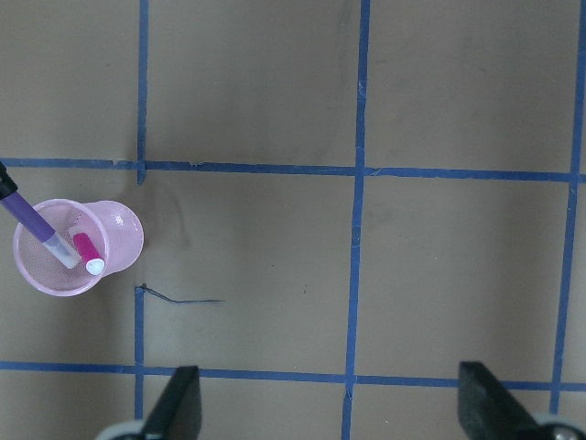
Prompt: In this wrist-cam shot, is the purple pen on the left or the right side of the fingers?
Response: left

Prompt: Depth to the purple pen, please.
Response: 34.0cm

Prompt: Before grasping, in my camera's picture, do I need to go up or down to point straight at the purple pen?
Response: up

